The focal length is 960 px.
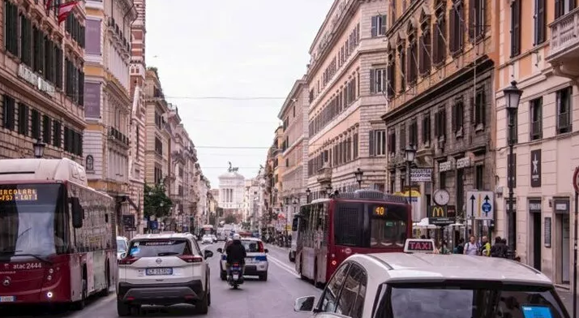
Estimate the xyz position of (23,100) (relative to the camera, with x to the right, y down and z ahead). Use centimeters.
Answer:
(-1217, -266, 4359)

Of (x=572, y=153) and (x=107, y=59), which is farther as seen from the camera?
(x=107, y=59)

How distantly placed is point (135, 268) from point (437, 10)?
30258mm

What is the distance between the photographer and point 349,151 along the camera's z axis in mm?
74260

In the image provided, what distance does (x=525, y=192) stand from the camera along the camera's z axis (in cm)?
3389

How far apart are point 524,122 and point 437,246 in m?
14.2

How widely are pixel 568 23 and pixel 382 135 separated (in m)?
40.2

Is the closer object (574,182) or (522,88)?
(574,182)

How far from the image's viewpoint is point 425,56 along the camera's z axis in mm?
49545

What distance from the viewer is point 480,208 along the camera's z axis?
88.9 feet

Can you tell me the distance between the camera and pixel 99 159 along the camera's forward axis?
63473mm

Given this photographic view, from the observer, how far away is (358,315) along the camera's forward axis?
287 inches

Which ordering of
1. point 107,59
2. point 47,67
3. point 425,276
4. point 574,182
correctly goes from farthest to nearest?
point 107,59 → point 47,67 → point 574,182 → point 425,276

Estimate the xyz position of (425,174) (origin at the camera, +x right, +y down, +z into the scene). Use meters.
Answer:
(4.87, 0.54, 34.68)

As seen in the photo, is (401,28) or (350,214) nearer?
(350,214)

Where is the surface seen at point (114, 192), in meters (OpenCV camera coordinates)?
(-12.69, 2.44, 69.21)

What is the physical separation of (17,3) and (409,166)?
18.4 m

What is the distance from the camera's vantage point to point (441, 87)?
44882mm

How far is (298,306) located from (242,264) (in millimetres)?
21606

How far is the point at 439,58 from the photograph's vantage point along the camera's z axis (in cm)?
4651

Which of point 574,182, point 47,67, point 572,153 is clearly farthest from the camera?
point 47,67

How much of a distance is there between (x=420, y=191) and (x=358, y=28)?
905 inches

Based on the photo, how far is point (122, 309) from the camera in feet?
67.4
